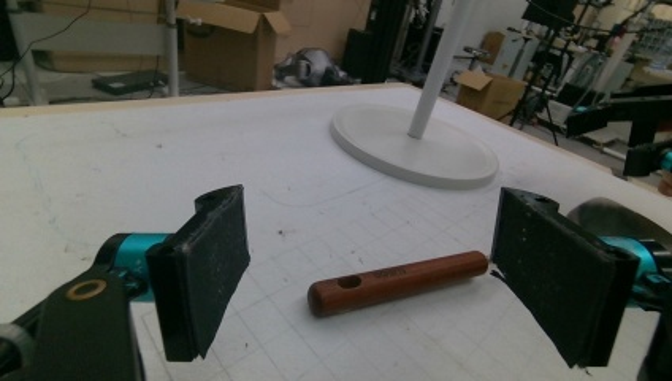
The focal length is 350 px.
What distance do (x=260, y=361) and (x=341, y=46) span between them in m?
3.443

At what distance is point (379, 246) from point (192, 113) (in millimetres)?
267

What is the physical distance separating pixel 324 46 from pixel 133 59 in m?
1.647

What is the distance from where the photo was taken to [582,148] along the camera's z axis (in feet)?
9.510

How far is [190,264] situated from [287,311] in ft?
0.438

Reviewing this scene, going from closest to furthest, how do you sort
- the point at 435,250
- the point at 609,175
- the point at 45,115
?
the point at 435,250 < the point at 45,115 < the point at 609,175

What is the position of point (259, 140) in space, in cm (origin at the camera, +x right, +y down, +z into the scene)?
(-8.0, -5.2, 36.1)

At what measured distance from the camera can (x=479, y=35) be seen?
376.7cm

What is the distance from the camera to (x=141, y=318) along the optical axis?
17.0 centimetres

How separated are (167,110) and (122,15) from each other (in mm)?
1939

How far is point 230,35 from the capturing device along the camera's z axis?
2127mm

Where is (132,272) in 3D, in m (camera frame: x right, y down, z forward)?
(-0.044, 0.018, 0.074)

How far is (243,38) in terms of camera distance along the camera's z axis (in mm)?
2124

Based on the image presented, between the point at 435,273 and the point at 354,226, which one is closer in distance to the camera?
the point at 435,273

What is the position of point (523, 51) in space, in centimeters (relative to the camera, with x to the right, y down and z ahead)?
(181.7, -134.3, 330.5)

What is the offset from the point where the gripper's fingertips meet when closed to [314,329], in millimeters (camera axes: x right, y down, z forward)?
(-21, 67, 71)

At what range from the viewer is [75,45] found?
149.8cm

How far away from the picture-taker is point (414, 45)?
141.89 inches

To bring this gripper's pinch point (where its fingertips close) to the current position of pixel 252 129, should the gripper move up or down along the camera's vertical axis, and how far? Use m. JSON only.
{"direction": "up", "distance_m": 0.075}

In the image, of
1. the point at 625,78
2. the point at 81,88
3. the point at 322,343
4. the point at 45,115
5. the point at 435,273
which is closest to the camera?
the point at 322,343

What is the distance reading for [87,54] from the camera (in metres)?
1.991

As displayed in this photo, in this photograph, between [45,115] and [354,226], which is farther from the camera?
[45,115]

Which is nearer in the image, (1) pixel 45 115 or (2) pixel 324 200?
(2) pixel 324 200

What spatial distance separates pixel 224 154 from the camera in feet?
1.053

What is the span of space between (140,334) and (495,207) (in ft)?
1.025

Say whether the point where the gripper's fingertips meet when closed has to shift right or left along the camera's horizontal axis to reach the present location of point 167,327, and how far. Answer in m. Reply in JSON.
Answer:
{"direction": "left", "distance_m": 0.043}

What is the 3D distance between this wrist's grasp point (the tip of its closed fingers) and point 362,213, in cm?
17.3
